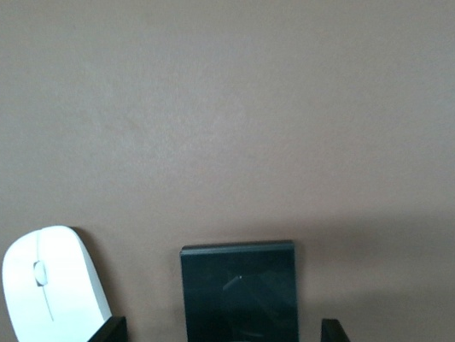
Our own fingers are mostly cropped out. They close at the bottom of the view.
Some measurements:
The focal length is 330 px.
Q: What's the hand-relative offset to the mouse located at (55, 295)?
Options: right: 10.7 centimeters, then up: 0.1 centimeters, then forward: 3.8 centimeters | left: 10.7 centimeters, then up: 0.1 centimeters, then forward: 3.8 centimeters
A: left: 10.7 centimeters, then up: 0.1 centimeters, then forward: 3.8 centimeters
Q: Tell me the along-axis distance from the gripper's tips to the phone located at (240, 308).
Options: 8.4 centimeters | 2.3 centimeters | 4.4 centimeters
A: 4.4 centimeters
Q: Relative to my fingertips, how far to the side is the phone located at (240, 308)? Report lengths in centimeters.
A: Right: 0.6 centimeters
